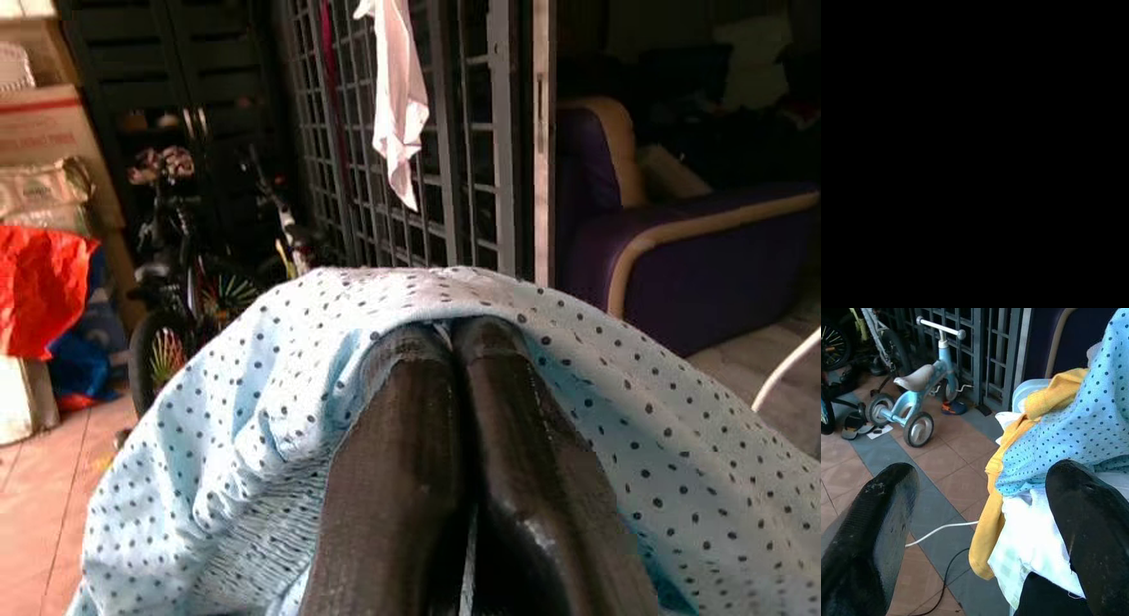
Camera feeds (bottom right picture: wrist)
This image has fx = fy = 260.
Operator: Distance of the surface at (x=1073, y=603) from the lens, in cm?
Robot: 20.7 centimeters.
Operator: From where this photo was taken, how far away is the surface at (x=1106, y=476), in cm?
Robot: 21.6 centimeters.
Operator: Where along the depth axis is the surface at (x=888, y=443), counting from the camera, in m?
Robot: 1.205 meters.
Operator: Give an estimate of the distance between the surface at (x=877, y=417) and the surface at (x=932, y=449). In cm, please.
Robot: 33.3 centimeters.
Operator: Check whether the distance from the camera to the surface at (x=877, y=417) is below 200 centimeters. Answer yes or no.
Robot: Yes.
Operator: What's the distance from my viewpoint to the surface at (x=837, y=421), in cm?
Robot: 131.3 centimeters.
